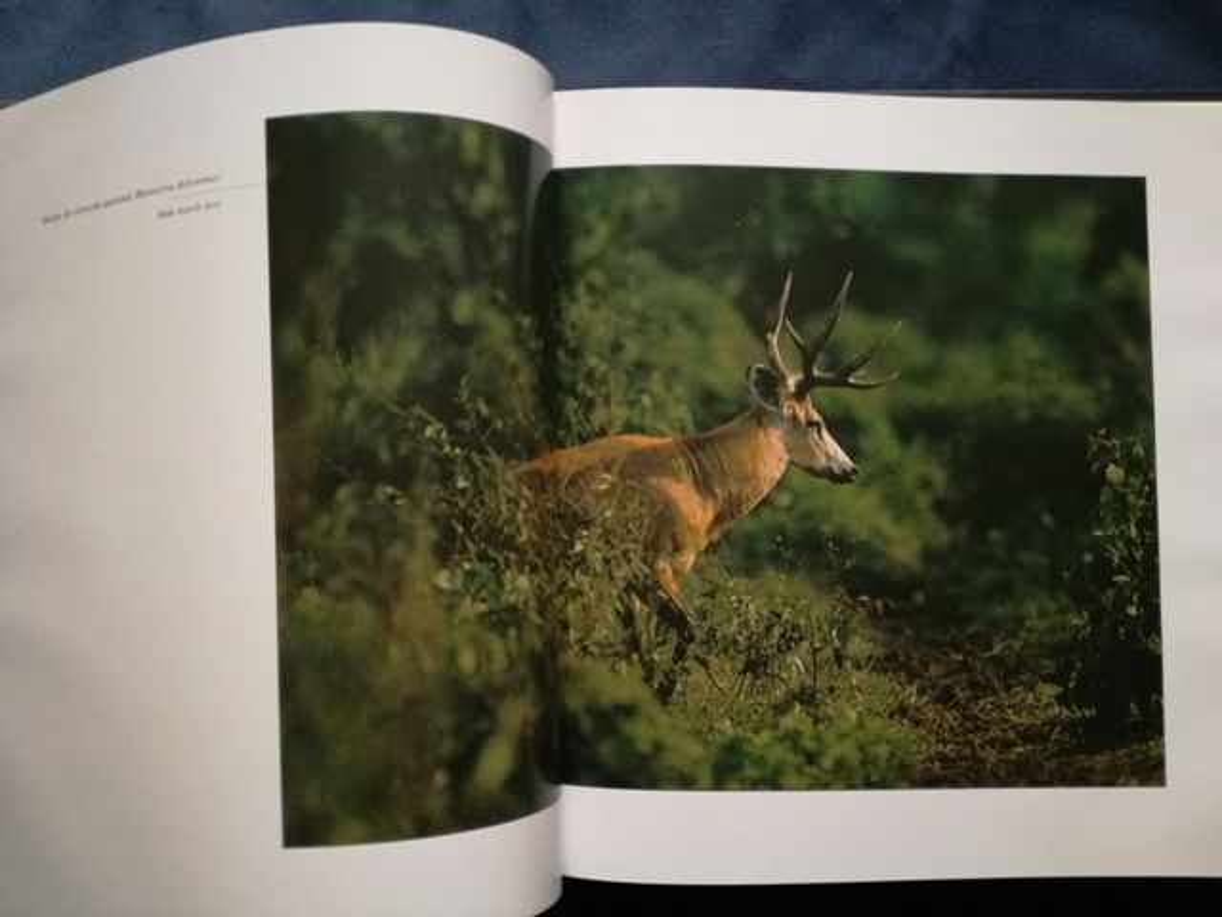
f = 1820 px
What depth would a depth sensor at the camera report for the photograph on page at 405,480? Use mm.
Its depth is about 584 mm.
